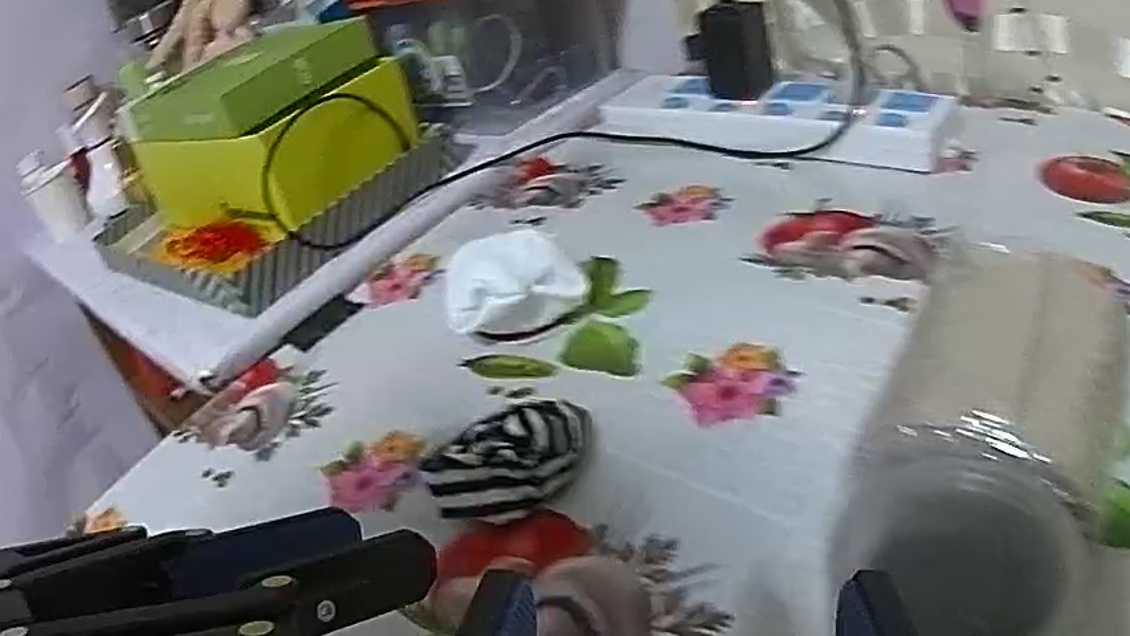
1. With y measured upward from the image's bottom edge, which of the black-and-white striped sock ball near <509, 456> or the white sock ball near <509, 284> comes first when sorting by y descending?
the white sock ball
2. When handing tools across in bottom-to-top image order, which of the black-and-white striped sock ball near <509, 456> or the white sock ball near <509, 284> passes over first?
the black-and-white striped sock ball
